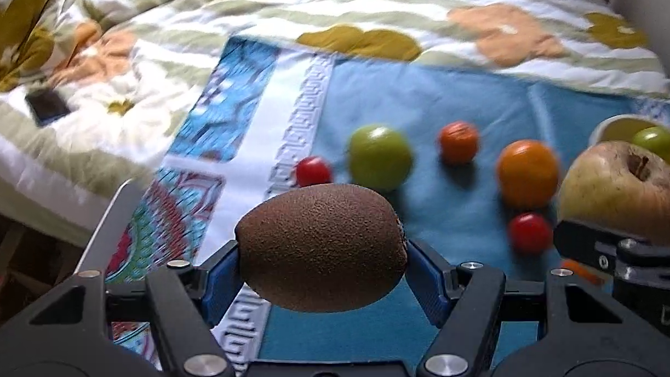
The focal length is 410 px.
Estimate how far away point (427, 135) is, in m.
0.379
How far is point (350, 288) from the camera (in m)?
0.124
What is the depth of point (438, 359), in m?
0.063
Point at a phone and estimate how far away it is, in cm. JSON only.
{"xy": [45, 103], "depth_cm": 71.1}
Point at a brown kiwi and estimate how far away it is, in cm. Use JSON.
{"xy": [325, 246], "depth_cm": 12.4}
